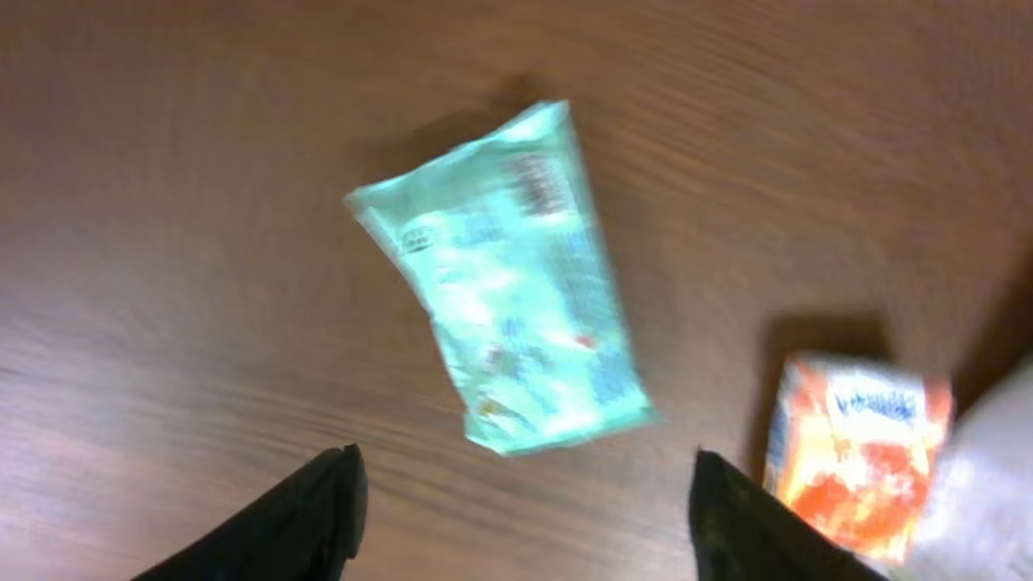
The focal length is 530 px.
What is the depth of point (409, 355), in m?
0.227
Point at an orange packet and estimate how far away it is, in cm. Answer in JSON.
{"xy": [862, 413], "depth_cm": 19.9}
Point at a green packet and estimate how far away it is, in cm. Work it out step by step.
Location: (481, 225)
Edge pixels: (455, 148), (542, 447)
Size in pixels = sqrt((542 - 455)**2 + (447 - 148)**2) = 311 px
Real size ~ 11.7 cm
Distance from the camera = focal length * real size / size in pixels = 530 * 11.7 / 311 = 19.9 cm
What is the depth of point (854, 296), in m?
0.217
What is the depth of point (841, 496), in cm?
20.7
